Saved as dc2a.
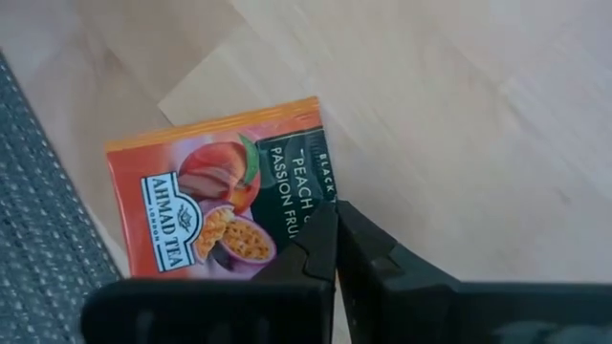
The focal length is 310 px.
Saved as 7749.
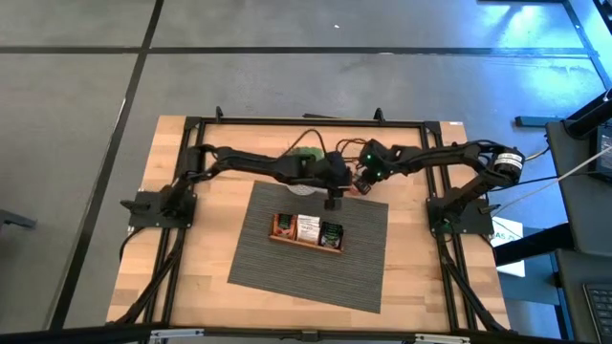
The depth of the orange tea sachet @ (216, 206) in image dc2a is 0.104 m.
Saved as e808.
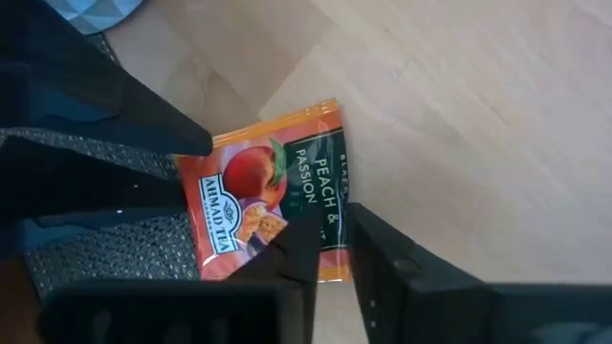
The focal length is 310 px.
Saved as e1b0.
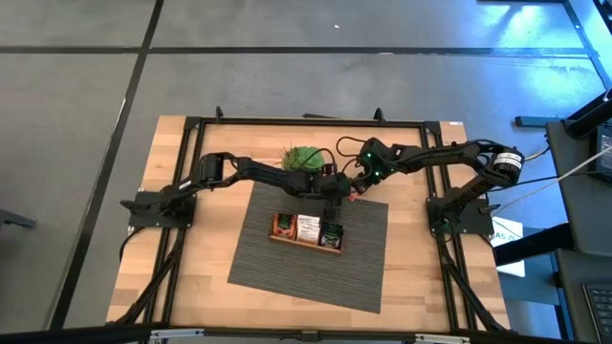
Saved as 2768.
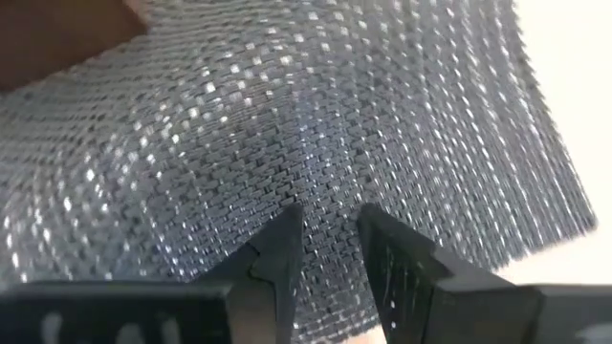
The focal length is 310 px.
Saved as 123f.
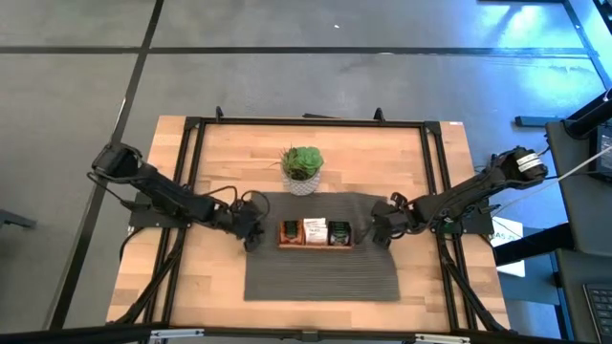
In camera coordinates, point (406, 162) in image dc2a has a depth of 0.095 m.
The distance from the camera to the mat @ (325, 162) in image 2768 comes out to 0.107 m.
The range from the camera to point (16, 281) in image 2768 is 0.093 m.
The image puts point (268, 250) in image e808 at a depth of 0.072 m.
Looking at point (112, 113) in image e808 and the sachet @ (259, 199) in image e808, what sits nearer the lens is point (112, 113) in image e808.
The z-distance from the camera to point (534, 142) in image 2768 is 0.112 m.
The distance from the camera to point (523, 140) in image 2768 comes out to 0.112 m.
